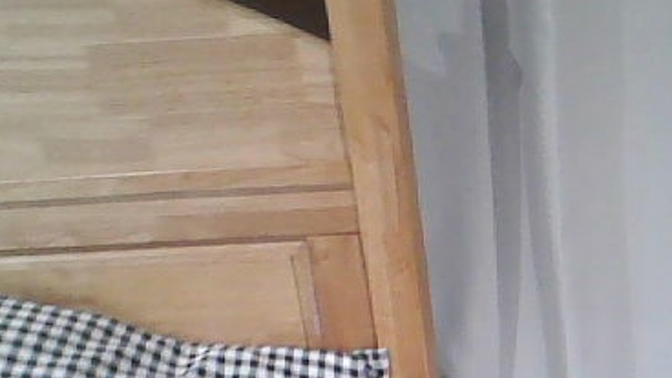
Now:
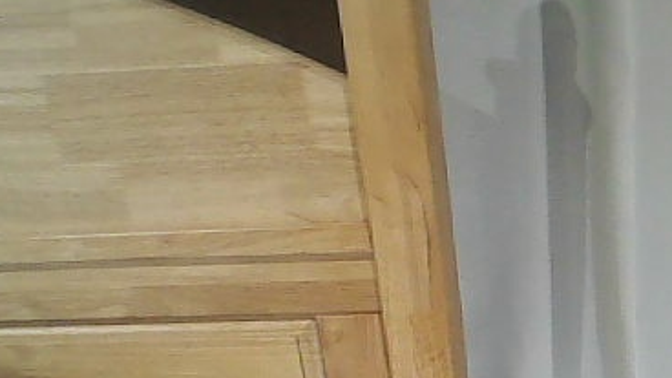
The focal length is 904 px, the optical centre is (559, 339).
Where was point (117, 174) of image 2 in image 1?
[145, 124]
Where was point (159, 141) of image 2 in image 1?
[180, 97]
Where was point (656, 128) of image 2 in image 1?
[574, 86]
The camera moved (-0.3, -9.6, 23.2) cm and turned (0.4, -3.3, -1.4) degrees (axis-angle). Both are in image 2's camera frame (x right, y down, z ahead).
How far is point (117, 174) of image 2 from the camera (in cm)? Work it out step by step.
Same point in image 1: (145, 124)
Lens distortion: small
Corrected for the turn = (145, 124) rotated by (-0.4, 3.3, 1.4) degrees = (212, 127)
Disparity in x = 212 - 117 = 95 px
Pixels from centre = 212 - 559 = -347 px
Depth = (focal length * move right - pixels from centre * move ahead) / disparity = (904 * (-0.3) - (-347) * 23.2) / 95 = (-271.2 - (-8050.4)) / 95 = 7779.2 / 95 = 81.9 cm
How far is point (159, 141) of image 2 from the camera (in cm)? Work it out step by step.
Same point in image 1: (180, 97)
Lens distortion: small
Corrected for the turn = (180, 97) rotated by (-0.4, 3.3, 1.4) degrees = (246, 101)
Disparity in x = 246 - 159 = 87 px
Pixels from centre = 246 - 559 = -313 px
Depth = (focal length * move right - pixels from centre * move ahead) / disparity = (904 * (-0.3) - (-313) * 23.2) / 87 = (-271.2 - (-7261.6)) / 87 = 6990.4 / 87 = 80.3 cm
